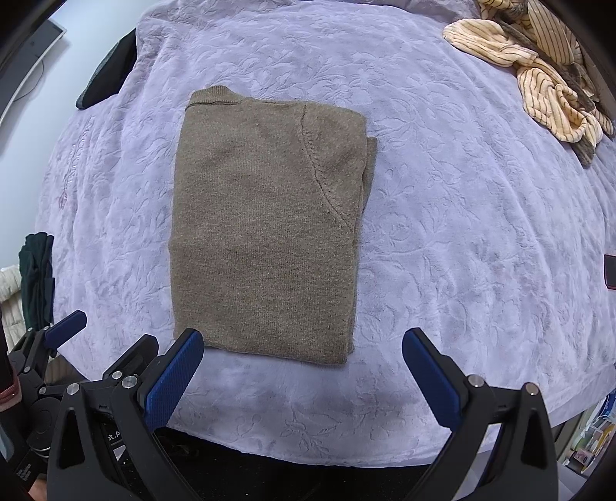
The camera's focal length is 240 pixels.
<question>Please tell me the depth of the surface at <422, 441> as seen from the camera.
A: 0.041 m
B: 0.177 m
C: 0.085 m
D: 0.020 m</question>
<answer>B: 0.177 m</answer>
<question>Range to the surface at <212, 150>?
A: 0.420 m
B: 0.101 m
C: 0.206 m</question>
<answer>C: 0.206 m</answer>
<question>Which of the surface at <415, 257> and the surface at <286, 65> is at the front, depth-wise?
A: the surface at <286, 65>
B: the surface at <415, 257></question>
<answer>B: the surface at <415, 257></answer>
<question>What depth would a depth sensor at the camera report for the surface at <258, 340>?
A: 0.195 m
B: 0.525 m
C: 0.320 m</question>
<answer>A: 0.195 m</answer>
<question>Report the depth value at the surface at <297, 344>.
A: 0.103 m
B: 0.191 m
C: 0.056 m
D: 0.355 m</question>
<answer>B: 0.191 m</answer>
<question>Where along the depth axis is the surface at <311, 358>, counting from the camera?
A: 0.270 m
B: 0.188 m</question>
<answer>B: 0.188 m</answer>
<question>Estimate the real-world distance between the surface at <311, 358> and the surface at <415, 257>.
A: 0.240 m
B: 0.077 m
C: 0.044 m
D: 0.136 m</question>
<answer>D: 0.136 m</answer>
